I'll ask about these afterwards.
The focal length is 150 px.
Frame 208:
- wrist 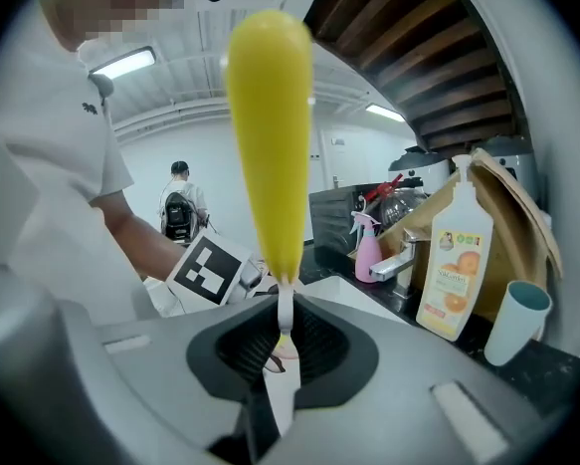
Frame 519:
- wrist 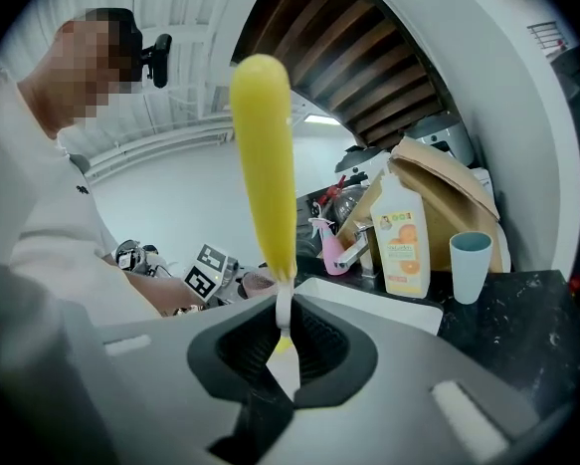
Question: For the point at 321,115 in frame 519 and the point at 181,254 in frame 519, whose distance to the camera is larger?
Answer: point at 321,115 in frame 519

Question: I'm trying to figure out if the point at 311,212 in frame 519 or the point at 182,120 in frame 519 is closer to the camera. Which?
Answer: point at 311,212 in frame 519

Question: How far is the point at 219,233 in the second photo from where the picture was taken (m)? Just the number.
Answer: 2.171

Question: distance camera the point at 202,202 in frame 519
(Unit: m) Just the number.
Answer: 2.045

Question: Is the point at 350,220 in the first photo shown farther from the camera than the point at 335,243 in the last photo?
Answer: Yes

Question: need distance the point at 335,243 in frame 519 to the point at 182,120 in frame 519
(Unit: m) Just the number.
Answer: 2.540

